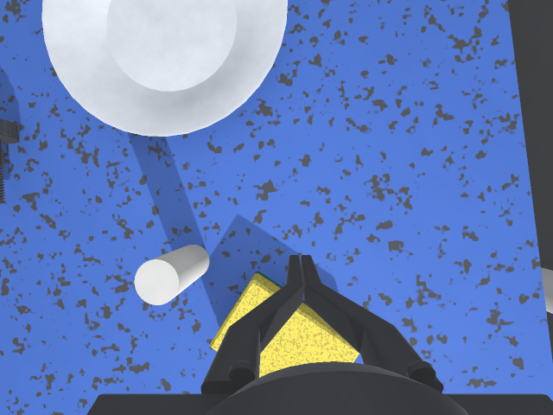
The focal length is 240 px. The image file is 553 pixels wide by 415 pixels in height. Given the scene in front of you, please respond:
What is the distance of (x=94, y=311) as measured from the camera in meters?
0.230

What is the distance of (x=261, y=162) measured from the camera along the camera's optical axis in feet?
0.718

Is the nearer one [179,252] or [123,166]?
[179,252]

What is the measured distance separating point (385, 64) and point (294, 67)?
8.1 cm

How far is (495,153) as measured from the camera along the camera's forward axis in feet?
0.678

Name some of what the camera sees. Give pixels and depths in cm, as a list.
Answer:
- plate (162,58): 21.9 cm
- cylinder (170,274): 16.2 cm

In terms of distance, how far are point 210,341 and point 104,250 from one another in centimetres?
13.3

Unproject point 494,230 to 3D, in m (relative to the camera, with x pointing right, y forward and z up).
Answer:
(0.190, 0.207, -0.020)

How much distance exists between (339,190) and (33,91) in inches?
12.18

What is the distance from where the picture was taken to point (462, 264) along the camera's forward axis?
209 mm

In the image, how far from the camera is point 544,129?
0.376 m

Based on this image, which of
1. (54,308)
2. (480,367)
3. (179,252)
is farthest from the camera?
(54,308)

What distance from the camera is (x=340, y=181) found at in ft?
0.705

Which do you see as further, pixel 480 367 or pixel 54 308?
pixel 54 308

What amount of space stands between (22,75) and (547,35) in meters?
0.676

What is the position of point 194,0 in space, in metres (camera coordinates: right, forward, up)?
(-0.074, 0.217, 0.188)

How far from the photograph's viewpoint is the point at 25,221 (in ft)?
0.766

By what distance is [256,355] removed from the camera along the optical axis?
0.063 meters
